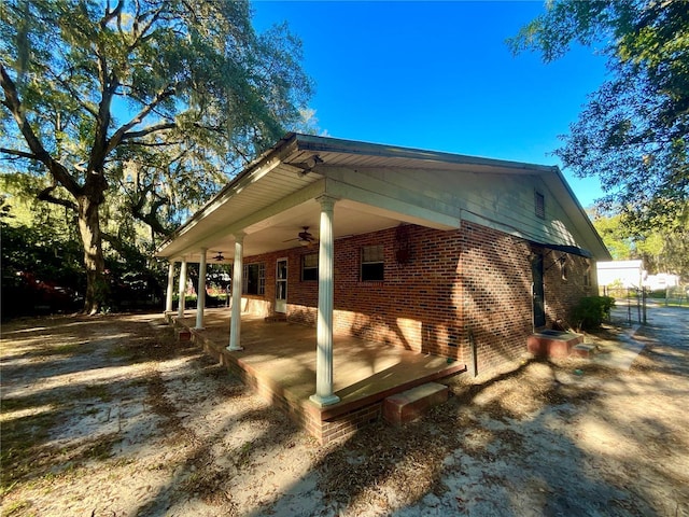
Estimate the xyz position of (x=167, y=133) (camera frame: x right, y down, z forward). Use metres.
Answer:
(-7.67, -5.43, 12.83)

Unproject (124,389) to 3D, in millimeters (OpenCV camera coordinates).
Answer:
(-3514, 2088, 4727)

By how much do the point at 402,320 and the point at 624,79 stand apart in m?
8.84

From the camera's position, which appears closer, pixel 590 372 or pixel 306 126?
pixel 590 372

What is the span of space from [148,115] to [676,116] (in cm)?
1770

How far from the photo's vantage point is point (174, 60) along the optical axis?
30.3 ft

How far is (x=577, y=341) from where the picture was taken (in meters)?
6.72

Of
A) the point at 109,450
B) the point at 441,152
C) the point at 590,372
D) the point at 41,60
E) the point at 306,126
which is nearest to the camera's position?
the point at 109,450

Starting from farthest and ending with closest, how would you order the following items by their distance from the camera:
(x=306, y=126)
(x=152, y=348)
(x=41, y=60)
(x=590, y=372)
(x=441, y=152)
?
(x=306, y=126)
(x=41, y=60)
(x=152, y=348)
(x=590, y=372)
(x=441, y=152)

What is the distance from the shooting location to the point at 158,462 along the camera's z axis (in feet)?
9.36

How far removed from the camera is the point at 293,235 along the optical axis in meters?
7.91

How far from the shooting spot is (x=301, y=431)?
3.39 m

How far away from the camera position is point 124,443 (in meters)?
3.18

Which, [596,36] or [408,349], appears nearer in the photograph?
[408,349]

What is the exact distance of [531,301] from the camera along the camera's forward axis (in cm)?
728

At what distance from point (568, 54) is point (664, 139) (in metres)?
3.40

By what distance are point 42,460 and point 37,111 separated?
14162 millimetres

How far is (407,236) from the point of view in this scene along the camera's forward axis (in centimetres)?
613

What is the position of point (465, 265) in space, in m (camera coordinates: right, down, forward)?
(2.17, 0.13, 5.31)

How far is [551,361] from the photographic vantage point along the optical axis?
6.21 meters

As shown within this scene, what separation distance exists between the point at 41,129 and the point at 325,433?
1691 cm

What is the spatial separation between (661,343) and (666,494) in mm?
7859

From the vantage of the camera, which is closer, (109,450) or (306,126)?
(109,450)
